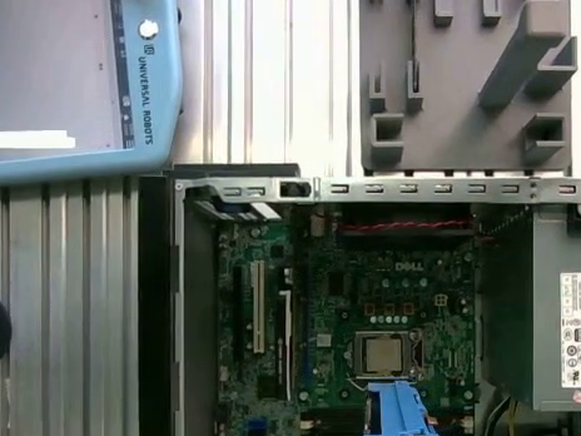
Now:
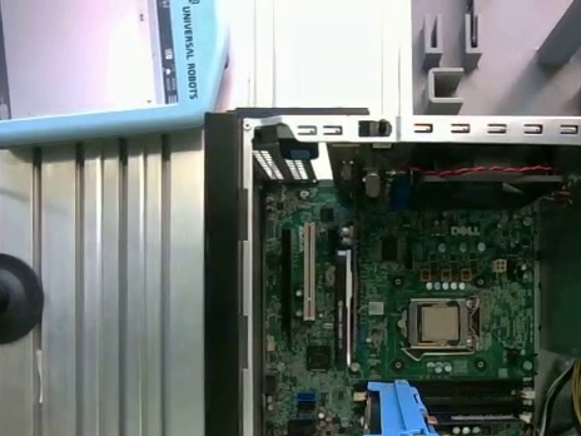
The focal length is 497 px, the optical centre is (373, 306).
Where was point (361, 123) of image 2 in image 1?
[282, 184]
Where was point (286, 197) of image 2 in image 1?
[238, 235]
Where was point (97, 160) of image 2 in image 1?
[62, 199]
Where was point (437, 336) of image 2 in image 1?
[381, 367]
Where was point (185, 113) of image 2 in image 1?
[142, 157]
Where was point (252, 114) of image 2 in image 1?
[186, 173]
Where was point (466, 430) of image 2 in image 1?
out of view
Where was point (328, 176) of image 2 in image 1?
[276, 216]
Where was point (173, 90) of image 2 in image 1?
[130, 135]
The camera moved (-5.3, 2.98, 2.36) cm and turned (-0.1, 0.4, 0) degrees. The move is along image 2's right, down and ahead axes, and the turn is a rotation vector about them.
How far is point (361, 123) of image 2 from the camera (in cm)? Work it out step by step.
In image 1: (282, 184)
Lens distortion: small
With the camera's turn undone = (282, 184) rotated by (0.1, -0.4, 0) degrees = (278, 183)
Parallax in x = 278 − 361 = -83 px
Pixels from centre = 278 − 373 = -95 px
Depth = (focal length × move right − pixels from centre × move ahead) ÷ parallax = (497 × (-5.3) − (-95) × 2.36) ÷ (-83) = (-2634.1 − (-224.2)) ÷ (-83) = -2409.9 ÷ (-83) = 29.0 cm
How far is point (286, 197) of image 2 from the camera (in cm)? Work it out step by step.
In image 1: (238, 235)
Lens distortion: small
With the camera's turn undone = (238, 235) rotated by (0.1, -0.4, 0) degrees = (234, 234)
Parallax in x = 234 − 286 = -52 px
Pixels from centre = 234 − 373 = -139 px
Depth = (focal length × move right − pixels from centre × move ahead) ÷ parallax = (497 × (-5.3) − (-139) × 2.36) ÷ (-52) = (-2634.1 − (-328.04)) ÷ (-52) = -2306.06 ÷ (-52) = 44.3 cm
